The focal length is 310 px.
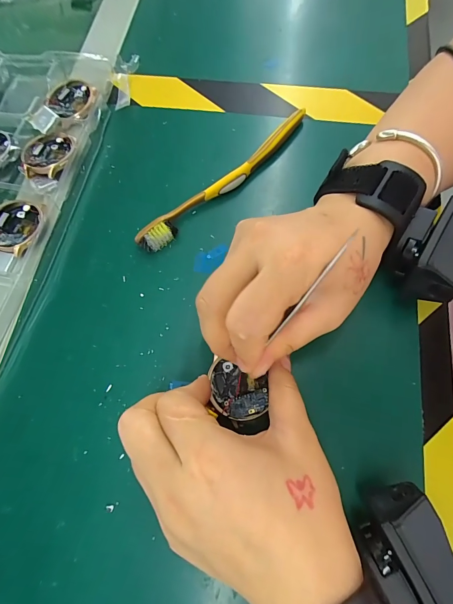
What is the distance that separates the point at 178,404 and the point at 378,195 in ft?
0.525

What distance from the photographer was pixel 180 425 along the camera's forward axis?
149 mm

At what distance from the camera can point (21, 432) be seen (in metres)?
0.203

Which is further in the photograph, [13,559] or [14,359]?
[14,359]

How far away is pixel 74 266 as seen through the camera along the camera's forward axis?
0.784ft

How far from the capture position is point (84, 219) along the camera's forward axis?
0.829 ft

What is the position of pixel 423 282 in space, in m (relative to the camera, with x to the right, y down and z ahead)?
(0.120, -0.012, 0.190)

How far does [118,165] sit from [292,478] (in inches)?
10.50

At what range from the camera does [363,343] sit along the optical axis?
0.229 meters

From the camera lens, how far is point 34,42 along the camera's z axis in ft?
1.281

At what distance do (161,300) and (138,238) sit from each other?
0.050m

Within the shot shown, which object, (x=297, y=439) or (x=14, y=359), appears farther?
(x=14, y=359)

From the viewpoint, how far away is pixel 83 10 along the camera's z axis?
1.191 feet

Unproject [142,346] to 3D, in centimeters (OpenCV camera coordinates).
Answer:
(-5.9, 3.1, 21.8)

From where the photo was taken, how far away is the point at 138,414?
158 mm

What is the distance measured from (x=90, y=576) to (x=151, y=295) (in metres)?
0.169

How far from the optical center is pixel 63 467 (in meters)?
0.195

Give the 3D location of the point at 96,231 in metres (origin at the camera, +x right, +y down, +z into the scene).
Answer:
(-0.103, -0.056, 0.249)

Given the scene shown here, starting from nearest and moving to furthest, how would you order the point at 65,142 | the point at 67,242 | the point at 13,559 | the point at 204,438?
1. the point at 204,438
2. the point at 13,559
3. the point at 67,242
4. the point at 65,142

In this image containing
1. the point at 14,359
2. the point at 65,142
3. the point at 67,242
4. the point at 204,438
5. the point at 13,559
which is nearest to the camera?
the point at 204,438

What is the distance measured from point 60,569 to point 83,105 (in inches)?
13.87

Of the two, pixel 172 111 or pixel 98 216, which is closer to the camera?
pixel 98 216

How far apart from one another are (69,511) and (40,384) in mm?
80
